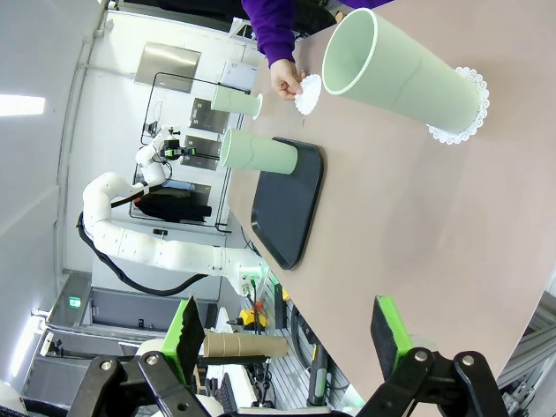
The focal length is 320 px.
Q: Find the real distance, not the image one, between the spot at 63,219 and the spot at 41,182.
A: Best guess: 0.96 metres.
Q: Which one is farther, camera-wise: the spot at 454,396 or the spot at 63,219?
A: The spot at 63,219, I'd say.
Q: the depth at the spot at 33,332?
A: The camera is 3.01 metres from the spot at 33,332.
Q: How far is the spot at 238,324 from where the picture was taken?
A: Looks like 1.11 metres.
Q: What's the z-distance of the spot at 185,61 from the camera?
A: Looks like 4.00 metres.
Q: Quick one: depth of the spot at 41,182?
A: The camera is 3.09 metres from the spot at 41,182.
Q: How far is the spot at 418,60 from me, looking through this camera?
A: I'd estimate 0.24 metres.
